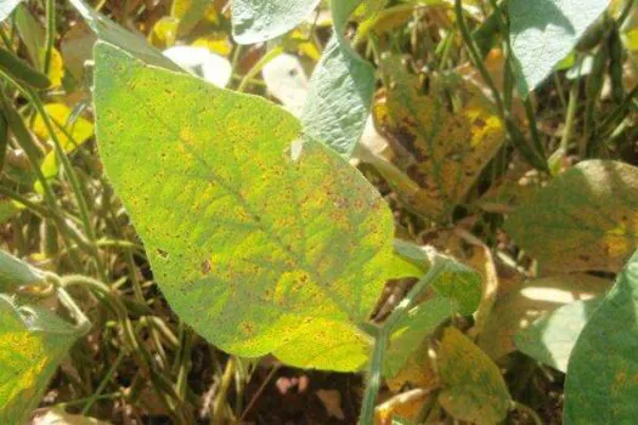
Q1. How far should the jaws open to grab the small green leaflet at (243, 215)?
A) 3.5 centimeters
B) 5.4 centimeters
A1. B)

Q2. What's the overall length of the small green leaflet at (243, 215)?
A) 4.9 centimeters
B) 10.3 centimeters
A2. B)

